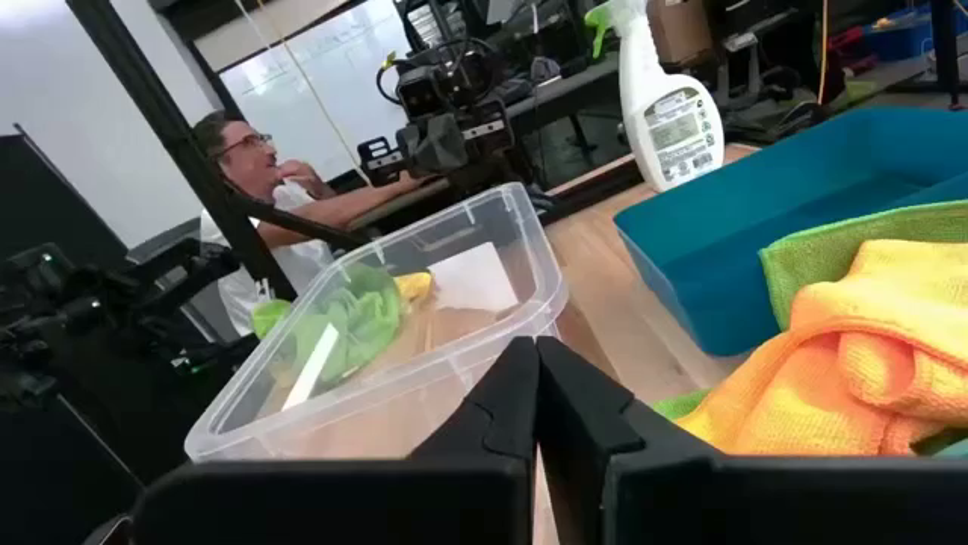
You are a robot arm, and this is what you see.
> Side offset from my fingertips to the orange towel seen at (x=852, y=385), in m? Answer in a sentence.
I'd say 0.138 m to the right.
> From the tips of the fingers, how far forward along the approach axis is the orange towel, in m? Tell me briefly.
0.077 m more.
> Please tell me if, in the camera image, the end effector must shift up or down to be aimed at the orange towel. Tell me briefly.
Down, toward the orange towel.
